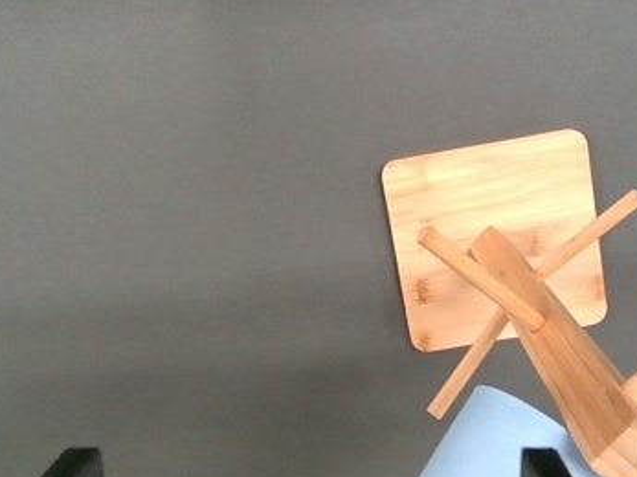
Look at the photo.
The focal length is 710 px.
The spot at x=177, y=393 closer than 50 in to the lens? Yep
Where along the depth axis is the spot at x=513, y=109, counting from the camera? 21.8 in
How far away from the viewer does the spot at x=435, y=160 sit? 22.0 in
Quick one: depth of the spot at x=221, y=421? 24.6 in
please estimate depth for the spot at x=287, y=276 23.4 in
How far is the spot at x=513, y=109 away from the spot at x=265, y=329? 10.7 in
